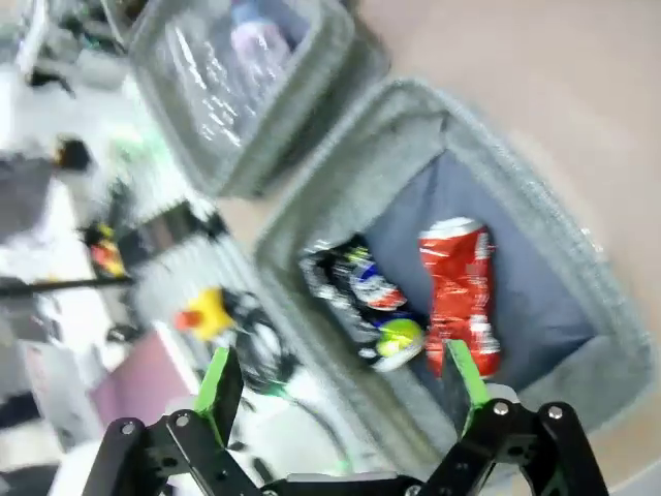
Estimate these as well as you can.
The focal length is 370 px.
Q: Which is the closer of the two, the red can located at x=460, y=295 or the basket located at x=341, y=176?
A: the red can
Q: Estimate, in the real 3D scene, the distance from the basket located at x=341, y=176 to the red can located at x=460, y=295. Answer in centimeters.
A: 14.8 cm
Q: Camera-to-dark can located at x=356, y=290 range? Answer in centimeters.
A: 30.3 cm
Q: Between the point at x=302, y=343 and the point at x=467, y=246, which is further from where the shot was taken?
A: the point at x=302, y=343
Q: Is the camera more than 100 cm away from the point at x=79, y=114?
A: no
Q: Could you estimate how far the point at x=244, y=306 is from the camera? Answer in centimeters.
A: 63.2 cm
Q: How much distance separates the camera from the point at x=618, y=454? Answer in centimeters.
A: 22.6 cm
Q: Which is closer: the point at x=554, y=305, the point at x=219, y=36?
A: the point at x=554, y=305
